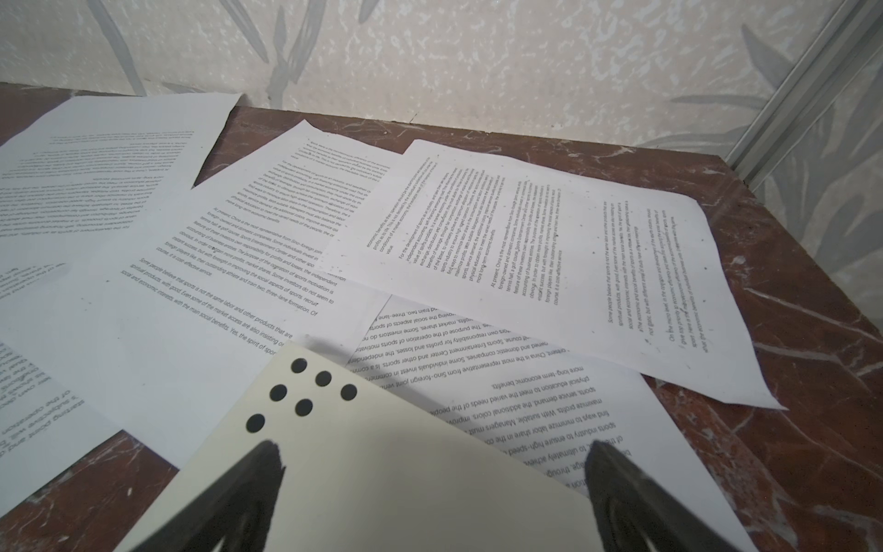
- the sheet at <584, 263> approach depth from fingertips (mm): 161
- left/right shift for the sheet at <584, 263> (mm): 124 to the right
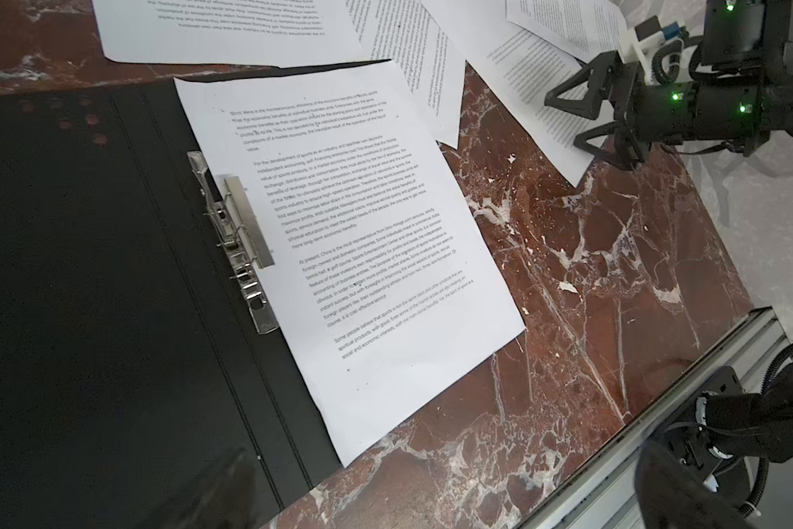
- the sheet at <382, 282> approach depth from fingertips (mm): 228
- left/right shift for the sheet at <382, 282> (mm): 50 to the left
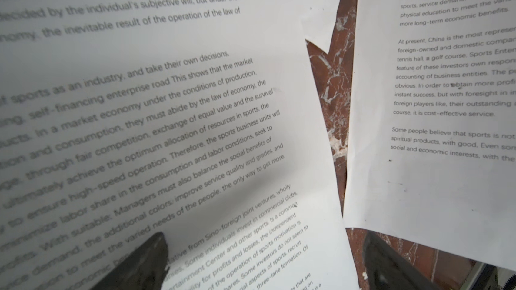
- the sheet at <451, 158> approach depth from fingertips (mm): 65
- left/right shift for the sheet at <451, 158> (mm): 144 to the right
